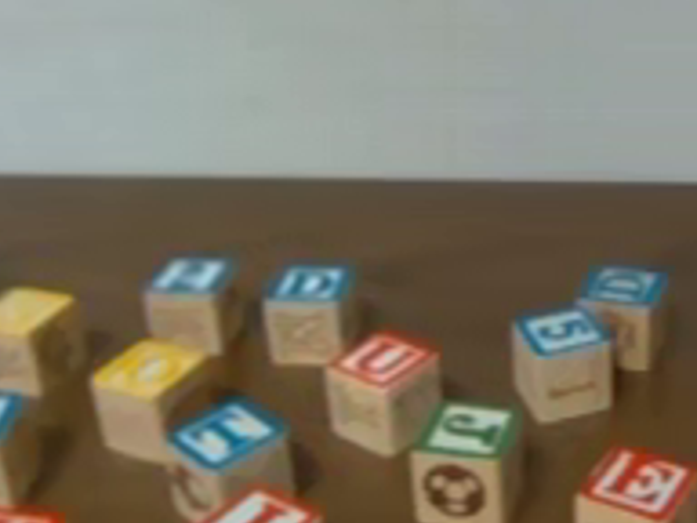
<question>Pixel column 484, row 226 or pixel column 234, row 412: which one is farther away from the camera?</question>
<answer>I think pixel column 484, row 226.</answer>
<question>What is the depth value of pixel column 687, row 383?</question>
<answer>455 millimeters, roughly.</answer>
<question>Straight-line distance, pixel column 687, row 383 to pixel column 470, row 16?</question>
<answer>It comes to 244 millimeters.</answer>
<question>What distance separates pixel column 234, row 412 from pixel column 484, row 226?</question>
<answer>Somewhere around 214 millimeters.</answer>
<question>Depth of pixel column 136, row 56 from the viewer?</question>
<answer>Its depth is about 667 millimeters.</answer>
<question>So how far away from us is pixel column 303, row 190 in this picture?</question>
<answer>657 millimeters or so.</answer>
